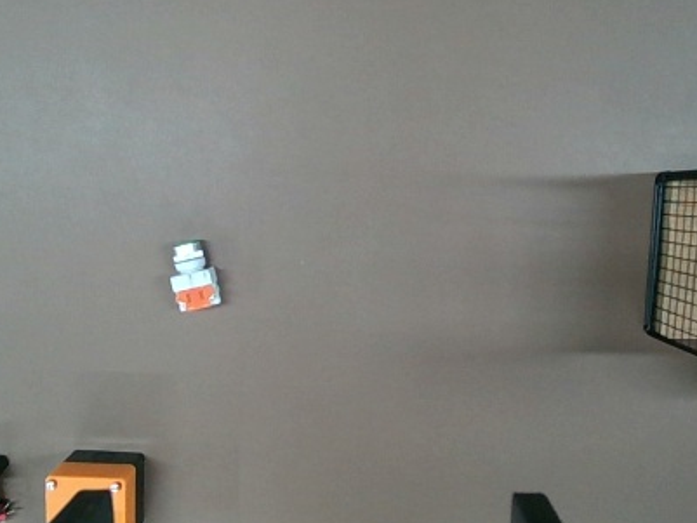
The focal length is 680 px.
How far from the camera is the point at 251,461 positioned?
26.07 inches

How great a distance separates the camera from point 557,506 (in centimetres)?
67.5

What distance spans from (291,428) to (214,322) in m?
0.128

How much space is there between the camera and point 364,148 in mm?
633

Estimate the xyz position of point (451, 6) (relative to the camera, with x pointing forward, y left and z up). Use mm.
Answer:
(622, -94, 235)

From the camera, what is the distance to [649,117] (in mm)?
636

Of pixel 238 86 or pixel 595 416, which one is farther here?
pixel 595 416

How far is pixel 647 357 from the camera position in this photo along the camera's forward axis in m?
0.661

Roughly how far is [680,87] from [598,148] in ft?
0.313

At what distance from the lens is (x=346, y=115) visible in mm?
630

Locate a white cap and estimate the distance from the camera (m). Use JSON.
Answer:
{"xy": [190, 258], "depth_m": 0.615}

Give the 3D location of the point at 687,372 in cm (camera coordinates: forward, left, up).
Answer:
(66.3, -33.8, -11.1)

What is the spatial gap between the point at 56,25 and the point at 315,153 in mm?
261

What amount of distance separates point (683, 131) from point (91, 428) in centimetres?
64.0

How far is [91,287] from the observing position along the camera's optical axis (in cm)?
64.1

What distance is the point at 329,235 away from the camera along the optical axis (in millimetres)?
641

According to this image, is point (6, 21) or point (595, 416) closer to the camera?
point (6, 21)
